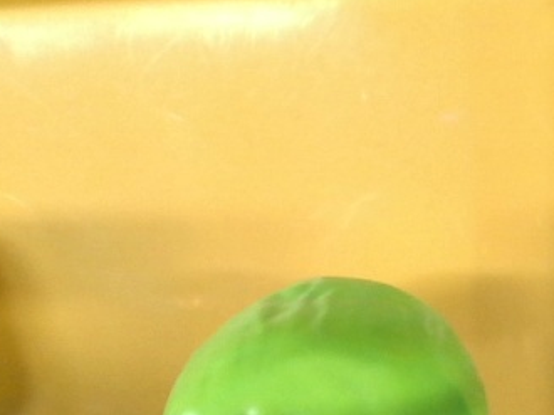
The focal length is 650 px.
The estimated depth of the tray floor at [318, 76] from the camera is 21.9 centimetres.
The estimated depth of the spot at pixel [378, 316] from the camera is 13.1 centimetres.
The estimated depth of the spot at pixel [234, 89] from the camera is 22.7 centimetres.
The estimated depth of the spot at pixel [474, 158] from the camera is 20.9 centimetres.
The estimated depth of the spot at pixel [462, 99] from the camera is 20.7 centimetres.
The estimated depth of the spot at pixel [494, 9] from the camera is 20.0 centimetres.
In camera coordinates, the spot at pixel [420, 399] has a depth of 12.0 centimetres.
